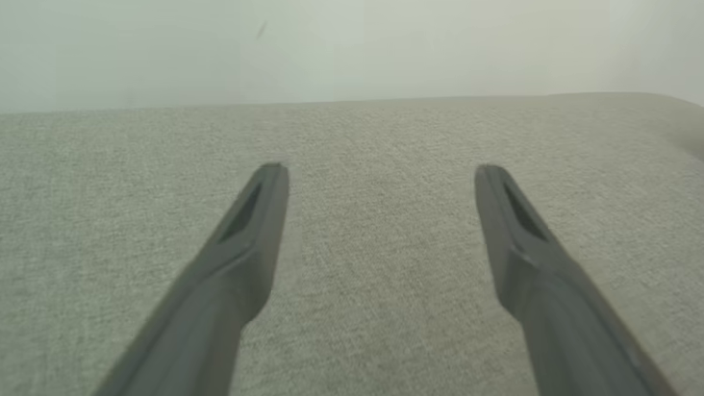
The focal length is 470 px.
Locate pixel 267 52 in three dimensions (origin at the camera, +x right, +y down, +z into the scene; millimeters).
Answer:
(-86, -150, 467)

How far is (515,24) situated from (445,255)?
19.99 inches

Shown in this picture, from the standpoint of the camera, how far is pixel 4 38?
0.364 metres

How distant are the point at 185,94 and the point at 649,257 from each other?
40.9 cm

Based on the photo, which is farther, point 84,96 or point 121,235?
point 84,96

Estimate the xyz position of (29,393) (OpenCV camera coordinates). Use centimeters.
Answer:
(-7.7, 4.7, 11.2)

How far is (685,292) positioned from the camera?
0.197 meters

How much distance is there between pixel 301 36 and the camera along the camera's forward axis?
0.473 m

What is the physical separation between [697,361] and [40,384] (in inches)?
8.13

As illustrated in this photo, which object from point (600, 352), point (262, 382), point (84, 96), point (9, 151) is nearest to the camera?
point (600, 352)

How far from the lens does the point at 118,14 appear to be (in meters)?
0.391

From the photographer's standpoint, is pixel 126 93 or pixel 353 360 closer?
pixel 353 360

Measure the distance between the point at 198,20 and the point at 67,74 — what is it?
0.403 feet

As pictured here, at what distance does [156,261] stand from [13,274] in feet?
0.130

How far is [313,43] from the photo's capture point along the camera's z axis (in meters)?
0.483

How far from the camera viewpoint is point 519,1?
0.574m

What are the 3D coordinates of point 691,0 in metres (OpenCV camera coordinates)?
(0.573, -0.332, 0.722)

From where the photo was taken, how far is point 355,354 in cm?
14.1

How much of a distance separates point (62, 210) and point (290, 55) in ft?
1.151

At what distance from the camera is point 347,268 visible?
6.83 inches

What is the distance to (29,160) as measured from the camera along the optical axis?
19.0 centimetres

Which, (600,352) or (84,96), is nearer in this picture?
(600,352)

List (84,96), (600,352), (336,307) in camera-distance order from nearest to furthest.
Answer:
(600,352)
(336,307)
(84,96)
